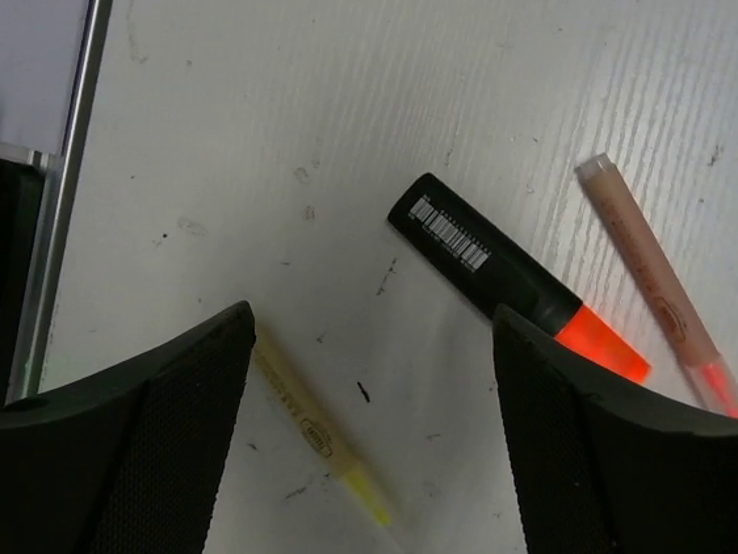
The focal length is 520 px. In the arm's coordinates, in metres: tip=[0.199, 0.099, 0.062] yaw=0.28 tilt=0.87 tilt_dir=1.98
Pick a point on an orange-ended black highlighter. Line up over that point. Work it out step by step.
Orange-ended black highlighter: pixel (479, 260)
Spot straight below the gripper: (396, 297)
Gap right in the picture ≈ 0.031 m
Gap up in the picture ≈ 0.015 m
Picture right, in the arm's axes = (cos(yaw), sin(yaw)) = (cos(0.28), sin(0.28)) = (0.961, 0.276)
Picture up, in the arm's axes = (-sin(yaw), cos(yaw)) = (-0.276, 0.961)
Move = gap right × picture right + gap up × picture up = 0.031 × (0.961, 0.276) + 0.015 × (-0.276, 0.961) = (0.026, 0.023) m
New position = tip + move = (0.199, 0.099) + (0.026, 0.023) = (0.225, 0.122) m
Distance to move = √(0.026² + 0.023²) = 0.035 m
Lined up before the move (within 0.02 m)? 0.035 ≥ 0.02, so no
